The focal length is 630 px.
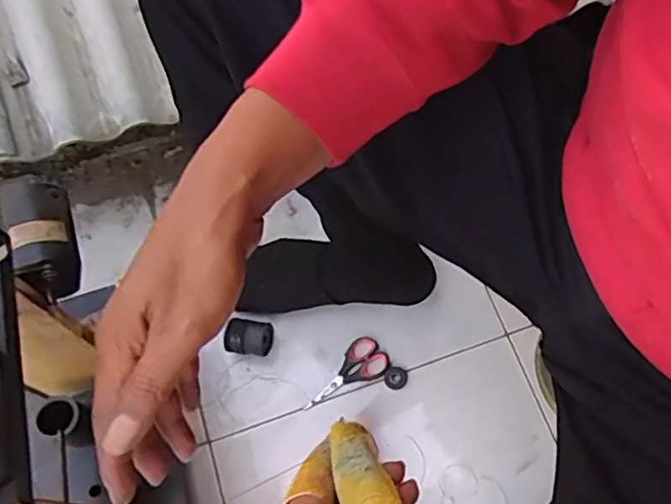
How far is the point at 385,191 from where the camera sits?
1.810 ft

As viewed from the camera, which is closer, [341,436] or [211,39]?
[341,436]

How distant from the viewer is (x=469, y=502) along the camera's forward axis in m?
0.718

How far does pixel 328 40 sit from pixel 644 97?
0.176 m

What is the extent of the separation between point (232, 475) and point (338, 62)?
0.561 m

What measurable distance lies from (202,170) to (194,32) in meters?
0.170

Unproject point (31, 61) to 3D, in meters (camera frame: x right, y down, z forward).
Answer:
(-0.346, -0.219, 0.795)

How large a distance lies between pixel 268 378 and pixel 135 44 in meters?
0.447

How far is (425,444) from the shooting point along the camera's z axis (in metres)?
0.757

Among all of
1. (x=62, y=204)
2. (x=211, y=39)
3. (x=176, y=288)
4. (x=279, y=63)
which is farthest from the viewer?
(x=62, y=204)

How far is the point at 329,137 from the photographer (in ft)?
1.250

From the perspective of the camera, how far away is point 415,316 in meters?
0.831

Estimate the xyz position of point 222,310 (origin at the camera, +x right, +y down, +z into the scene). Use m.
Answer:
(-0.059, 0.032, 0.347)

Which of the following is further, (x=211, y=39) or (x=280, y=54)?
(x=211, y=39)

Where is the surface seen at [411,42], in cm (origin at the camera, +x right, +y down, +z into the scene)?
(4.6, -12.3, 37.3)

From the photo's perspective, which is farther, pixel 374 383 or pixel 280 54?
pixel 374 383

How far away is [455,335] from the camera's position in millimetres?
815

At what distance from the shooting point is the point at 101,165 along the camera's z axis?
38.26 inches

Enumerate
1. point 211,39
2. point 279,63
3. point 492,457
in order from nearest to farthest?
point 279,63, point 211,39, point 492,457

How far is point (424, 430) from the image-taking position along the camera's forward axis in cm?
76.6

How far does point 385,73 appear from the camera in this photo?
378 mm

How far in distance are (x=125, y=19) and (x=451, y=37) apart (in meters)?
0.586

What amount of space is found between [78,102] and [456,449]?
60.9cm
